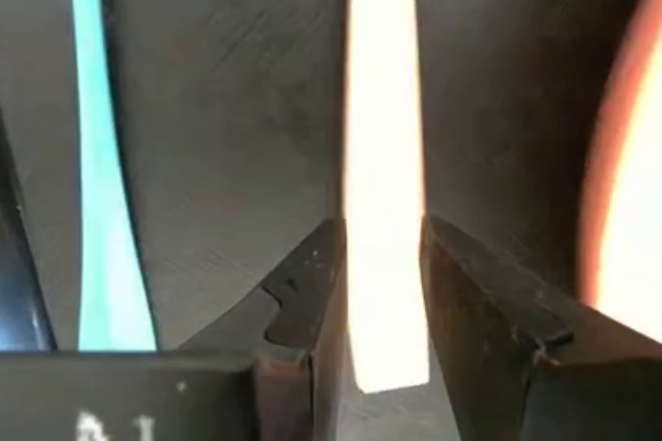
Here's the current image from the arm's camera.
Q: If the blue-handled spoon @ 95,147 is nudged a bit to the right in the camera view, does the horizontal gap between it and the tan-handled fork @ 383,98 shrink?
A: Yes.
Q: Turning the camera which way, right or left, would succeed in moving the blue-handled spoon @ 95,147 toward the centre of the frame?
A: Left.
